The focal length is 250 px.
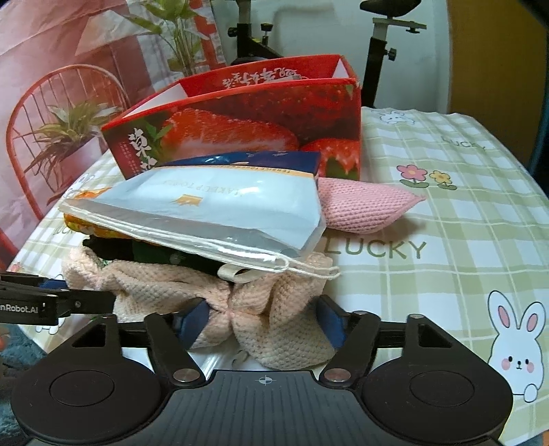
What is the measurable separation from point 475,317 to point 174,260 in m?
0.230

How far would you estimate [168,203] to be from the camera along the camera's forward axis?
139 mm

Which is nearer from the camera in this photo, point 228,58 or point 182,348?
point 182,348

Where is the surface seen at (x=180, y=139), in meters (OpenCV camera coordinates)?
(-0.090, -0.110, 0.256)

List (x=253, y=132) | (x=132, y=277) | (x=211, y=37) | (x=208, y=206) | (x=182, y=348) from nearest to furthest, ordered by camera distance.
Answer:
(x=182, y=348) < (x=208, y=206) < (x=132, y=277) < (x=253, y=132) < (x=211, y=37)

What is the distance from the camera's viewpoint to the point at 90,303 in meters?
0.160

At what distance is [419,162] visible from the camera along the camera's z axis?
0.289 metres

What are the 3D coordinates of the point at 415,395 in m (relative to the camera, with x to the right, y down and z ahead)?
(0.036, 0.036, 0.044)

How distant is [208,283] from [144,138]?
20.7 cm

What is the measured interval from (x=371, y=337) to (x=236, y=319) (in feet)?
0.309

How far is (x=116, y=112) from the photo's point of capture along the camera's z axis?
2.050 ft

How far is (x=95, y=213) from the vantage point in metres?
0.128

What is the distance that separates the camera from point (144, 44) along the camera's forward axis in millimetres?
598

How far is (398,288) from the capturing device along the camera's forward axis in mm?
177

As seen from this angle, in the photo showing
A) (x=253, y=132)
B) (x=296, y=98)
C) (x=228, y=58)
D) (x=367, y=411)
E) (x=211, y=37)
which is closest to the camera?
(x=367, y=411)

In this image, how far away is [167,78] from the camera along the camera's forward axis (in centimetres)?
73.3

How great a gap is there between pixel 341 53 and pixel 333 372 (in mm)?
1364

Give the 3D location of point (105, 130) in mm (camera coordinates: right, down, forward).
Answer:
(-201, -140, 263)

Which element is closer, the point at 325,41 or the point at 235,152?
the point at 235,152

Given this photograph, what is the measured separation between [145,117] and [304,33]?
121.4 cm

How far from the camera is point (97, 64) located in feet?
1.631

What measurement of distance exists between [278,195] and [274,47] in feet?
4.590

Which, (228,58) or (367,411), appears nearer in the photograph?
(367,411)
